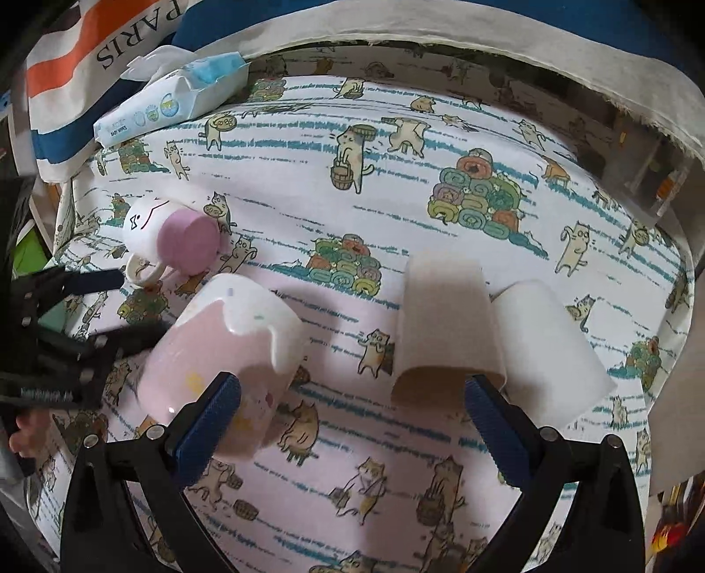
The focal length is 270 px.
For this image, determine the depth of the white paper cup @ [551, 348].
Options: 40mm | 142mm | 267mm | 75mm
142mm
How far away from the viewer does the brown paper cup @ [445, 326] sit?
Options: 151mm | 95mm
151mm
How far is the surface at [308, 460] from me, looking through this camera?
Options: 44mm | 154mm | 290mm | 82mm
154mm
I want to know how far the white paper cup @ [551, 348] is from the brown paper cup @ [445, 326].
Options: 80mm | 35mm | 120mm | 53mm
80mm
Looking at this photo, would you say the surface at [227, 243] is nearer to the camera than the surface at [513, 299]?
Options: Yes | No
No
Estimate depth: the surface at [421, 283].
Options: 91mm | 181mm
181mm
At what distance from the camera does the surface at [385, 434] appear?
Options: 43mm | 85mm | 169mm
169mm
What depth would a depth sensor at the camera report for the surface at [443, 198]?
Options: 279mm | 119mm | 183mm
183mm
